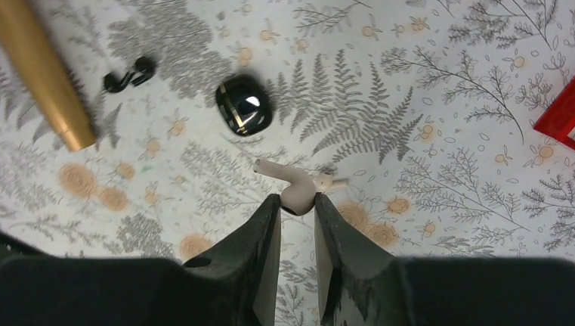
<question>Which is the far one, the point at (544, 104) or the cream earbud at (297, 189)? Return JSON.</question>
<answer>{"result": "point at (544, 104)"}</answer>
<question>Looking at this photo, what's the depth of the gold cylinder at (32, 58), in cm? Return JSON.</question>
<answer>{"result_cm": 28.1}</answer>
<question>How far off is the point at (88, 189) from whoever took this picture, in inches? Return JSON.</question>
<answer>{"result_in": 14.1}</answer>
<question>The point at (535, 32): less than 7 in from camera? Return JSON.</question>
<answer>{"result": false}</answer>
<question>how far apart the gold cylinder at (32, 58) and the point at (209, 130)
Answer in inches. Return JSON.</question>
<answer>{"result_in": 6.2}</answer>
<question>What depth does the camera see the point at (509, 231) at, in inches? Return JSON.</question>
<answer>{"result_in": 13.2}</answer>
